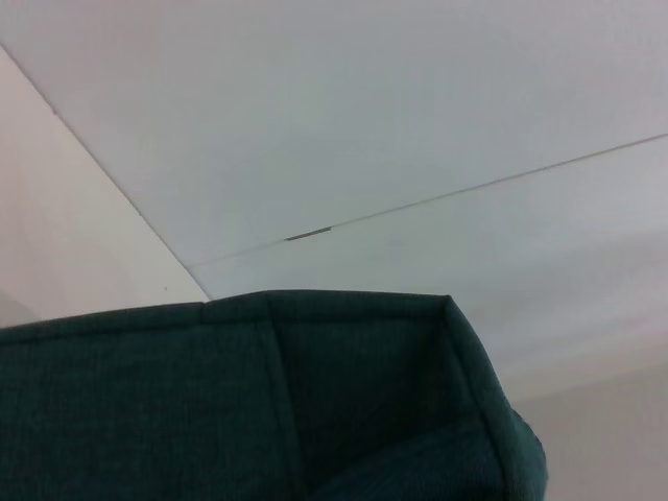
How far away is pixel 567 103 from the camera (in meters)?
0.498

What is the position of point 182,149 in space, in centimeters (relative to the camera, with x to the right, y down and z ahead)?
(-10.5, -7.5, 46.1)

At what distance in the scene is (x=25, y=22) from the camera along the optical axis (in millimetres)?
345

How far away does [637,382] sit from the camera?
151.9 centimetres

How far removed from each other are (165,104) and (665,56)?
0.359 m

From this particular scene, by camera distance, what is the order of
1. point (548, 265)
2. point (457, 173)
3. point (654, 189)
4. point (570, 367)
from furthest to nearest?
point (570, 367) → point (548, 265) → point (654, 189) → point (457, 173)

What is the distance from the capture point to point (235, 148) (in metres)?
0.471

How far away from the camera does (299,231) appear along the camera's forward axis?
594mm

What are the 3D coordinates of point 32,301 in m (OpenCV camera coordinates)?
(-0.145, 0.023, 0.316)

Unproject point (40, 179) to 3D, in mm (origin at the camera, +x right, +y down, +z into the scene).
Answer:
(-161, -42, 359)

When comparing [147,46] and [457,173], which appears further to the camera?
[457,173]

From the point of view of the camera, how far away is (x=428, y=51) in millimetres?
420

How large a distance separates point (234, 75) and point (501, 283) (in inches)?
19.88

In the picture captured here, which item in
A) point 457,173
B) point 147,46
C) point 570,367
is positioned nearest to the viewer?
point 147,46

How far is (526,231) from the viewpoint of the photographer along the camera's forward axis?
68.3 cm

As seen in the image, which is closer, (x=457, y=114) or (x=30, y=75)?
(x=30, y=75)

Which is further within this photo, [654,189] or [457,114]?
[654,189]

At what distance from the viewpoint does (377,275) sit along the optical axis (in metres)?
0.712

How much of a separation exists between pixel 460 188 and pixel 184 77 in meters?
0.281

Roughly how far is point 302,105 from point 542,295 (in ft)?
1.810

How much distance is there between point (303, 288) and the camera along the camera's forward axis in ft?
2.317

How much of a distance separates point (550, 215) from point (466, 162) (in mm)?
166

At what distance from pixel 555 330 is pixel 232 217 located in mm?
671
